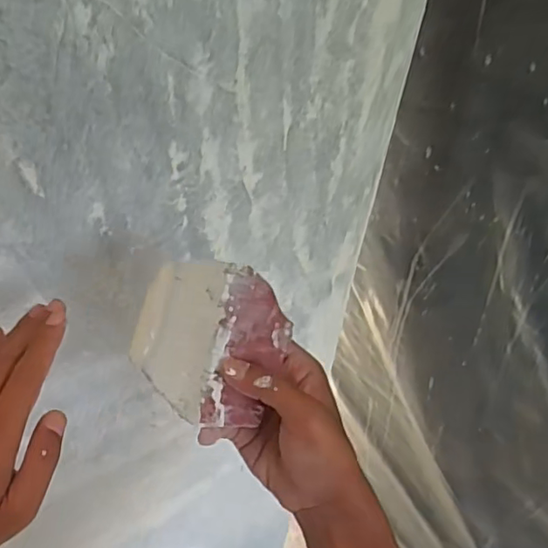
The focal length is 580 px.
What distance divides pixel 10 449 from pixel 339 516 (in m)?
0.201

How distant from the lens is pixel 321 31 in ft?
1.561

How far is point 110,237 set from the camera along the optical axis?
0.431m

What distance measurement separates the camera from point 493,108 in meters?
0.638

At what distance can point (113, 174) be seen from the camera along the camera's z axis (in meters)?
0.410

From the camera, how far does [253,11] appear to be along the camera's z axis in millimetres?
426

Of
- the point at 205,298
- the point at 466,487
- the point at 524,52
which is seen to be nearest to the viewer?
the point at 205,298

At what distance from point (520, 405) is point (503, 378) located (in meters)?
0.041

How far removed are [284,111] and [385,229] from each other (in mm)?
344

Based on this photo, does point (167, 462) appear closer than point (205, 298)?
No

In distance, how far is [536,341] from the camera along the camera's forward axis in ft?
2.360

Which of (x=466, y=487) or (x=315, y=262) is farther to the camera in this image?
(x=466, y=487)

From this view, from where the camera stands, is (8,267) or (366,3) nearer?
(8,267)

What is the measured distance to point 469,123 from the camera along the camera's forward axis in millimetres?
660

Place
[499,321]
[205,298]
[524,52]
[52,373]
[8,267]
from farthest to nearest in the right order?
[499,321] > [524,52] > [52,373] > [8,267] > [205,298]

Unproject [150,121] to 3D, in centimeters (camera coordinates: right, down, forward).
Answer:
(-8.7, -10.2, 41.1)

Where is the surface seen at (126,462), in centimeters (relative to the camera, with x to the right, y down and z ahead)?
(-15.7, 20.0, 57.7)

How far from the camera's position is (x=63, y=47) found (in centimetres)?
34.8

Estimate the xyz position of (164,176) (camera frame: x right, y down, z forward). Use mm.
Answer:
(-83, -70, 440)

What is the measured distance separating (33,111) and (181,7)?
0.376 ft

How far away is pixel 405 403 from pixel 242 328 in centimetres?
66.6

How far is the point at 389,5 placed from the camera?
50.8cm

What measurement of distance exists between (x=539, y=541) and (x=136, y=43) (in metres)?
0.896
